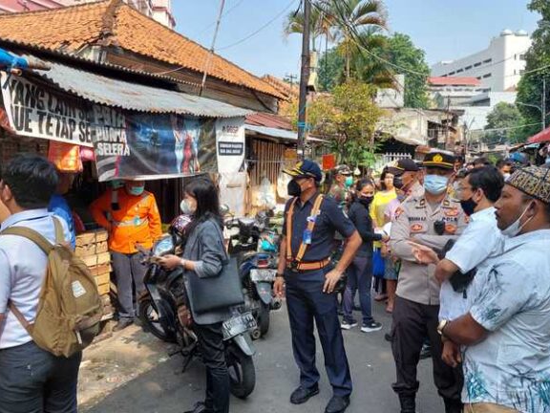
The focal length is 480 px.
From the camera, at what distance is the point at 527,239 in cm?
202

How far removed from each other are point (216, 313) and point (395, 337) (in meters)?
1.39

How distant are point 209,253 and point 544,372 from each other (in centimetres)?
215

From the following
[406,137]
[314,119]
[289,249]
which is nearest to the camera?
[289,249]

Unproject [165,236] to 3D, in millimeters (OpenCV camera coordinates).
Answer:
(-895, 246, 3901)

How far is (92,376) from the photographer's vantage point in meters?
4.43

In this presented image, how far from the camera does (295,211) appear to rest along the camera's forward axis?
155 inches

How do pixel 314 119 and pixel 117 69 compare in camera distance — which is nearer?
pixel 117 69

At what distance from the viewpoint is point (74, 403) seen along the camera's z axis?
2500 millimetres

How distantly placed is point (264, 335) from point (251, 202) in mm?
6484

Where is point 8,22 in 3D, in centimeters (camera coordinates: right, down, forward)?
(-628, -432, 1120)

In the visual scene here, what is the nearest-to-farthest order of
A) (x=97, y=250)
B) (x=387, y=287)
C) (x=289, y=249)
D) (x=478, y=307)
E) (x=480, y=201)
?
(x=478, y=307) < (x=480, y=201) < (x=289, y=249) < (x=97, y=250) < (x=387, y=287)

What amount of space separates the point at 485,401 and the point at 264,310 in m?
3.49

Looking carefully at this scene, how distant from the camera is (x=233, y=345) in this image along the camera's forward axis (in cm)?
389

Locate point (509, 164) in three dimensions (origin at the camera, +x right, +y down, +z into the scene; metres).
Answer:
(4.01, -0.71, 8.16)

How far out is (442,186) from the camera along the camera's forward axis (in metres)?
3.65

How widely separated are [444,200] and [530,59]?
3376cm

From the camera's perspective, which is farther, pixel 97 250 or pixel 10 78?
pixel 97 250

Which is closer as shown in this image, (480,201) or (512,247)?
(512,247)

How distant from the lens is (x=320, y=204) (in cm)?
383

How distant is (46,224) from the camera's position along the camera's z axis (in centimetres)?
227

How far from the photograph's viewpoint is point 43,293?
2174 mm

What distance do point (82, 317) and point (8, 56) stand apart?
246cm
